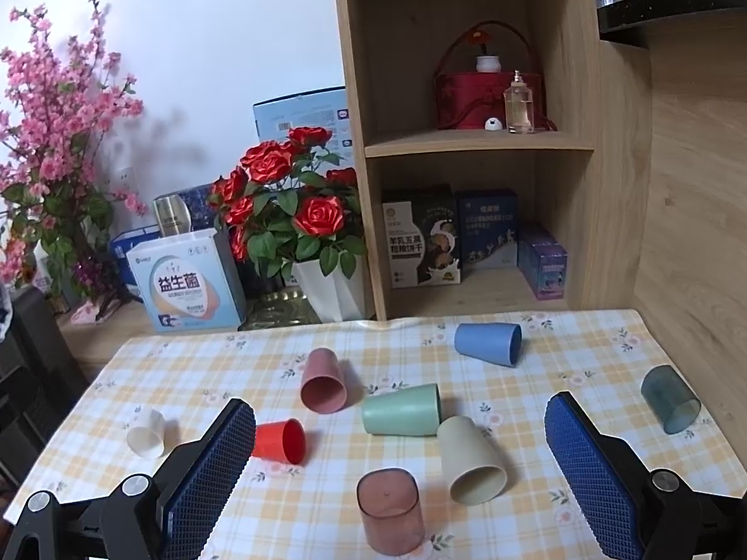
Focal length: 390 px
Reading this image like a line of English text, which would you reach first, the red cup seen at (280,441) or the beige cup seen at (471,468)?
The red cup

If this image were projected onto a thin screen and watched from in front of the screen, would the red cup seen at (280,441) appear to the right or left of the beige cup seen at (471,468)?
Left

